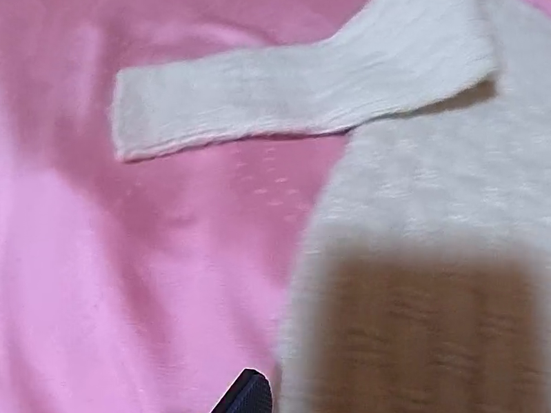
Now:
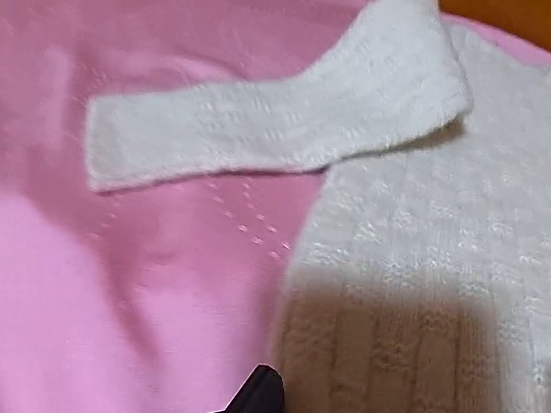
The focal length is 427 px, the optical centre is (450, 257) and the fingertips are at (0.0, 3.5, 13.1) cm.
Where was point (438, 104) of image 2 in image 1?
[466, 65]
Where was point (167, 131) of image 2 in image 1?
[193, 99]
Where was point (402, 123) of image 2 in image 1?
[429, 84]
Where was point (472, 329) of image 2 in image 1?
[494, 284]
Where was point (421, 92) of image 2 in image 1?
[449, 54]
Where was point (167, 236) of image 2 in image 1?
[188, 201]
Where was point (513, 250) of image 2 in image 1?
[540, 210]
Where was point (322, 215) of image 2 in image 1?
[344, 174]
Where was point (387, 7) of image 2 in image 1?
out of view
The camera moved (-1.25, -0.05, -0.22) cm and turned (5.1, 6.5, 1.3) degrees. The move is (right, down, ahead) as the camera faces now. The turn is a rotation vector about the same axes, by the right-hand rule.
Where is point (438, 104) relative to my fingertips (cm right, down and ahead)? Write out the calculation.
In image 1: (466, 65)
Lens distortion: too large to triangulate
Depth by eye ≈ 24.7 cm
Right of the camera ≈ -0.8 cm
Down from the camera ≈ -9.3 cm
Offset = (right, down, depth) - fingertips = (-0.8, -9.3, 24.7) - (0.0, 3.5, 13.1) = (-0.8, -12.8, 11.6) cm
Is that point where the fingertips would close? no
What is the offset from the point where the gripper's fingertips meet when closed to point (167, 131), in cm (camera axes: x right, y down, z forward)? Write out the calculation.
In image 1: (193, 99)
Lens distortion: too large to triangulate
Depth by eye ≈ 17.7 cm
Right of the camera ≈ -14.6 cm
Down from the camera ≈ -6.5 cm
Offset = (right, down, depth) - fingertips = (-14.6, -6.5, 17.7) - (0.0, 3.5, 13.1) = (-14.6, -10.0, 4.6) cm
Is that point where the fingertips would close? no
